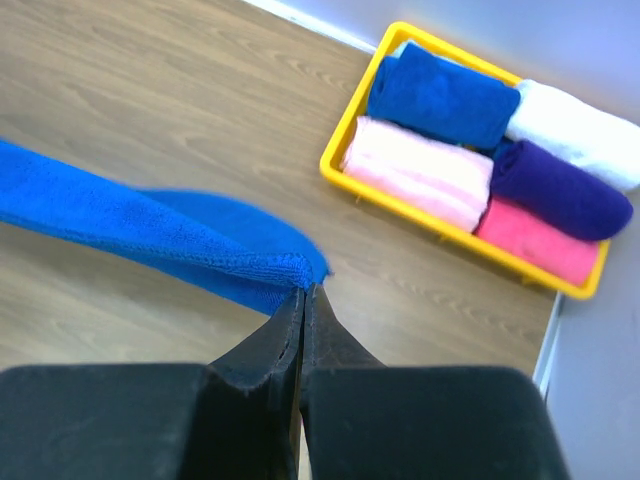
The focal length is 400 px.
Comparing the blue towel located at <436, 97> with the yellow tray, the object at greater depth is the yellow tray.
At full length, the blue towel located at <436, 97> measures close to 168 mm.
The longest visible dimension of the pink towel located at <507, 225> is 149 mm.
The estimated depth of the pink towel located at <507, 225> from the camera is 476 mm.
